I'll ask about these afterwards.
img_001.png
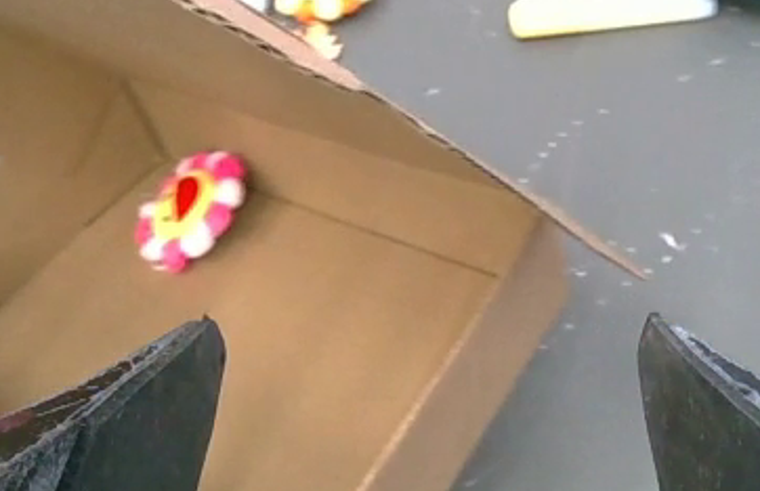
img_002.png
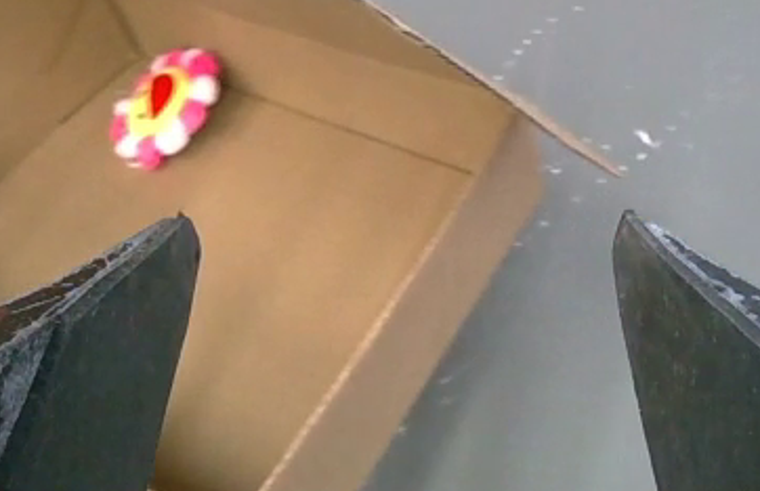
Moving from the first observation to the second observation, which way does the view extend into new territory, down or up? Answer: down
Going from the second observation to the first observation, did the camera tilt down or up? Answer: up
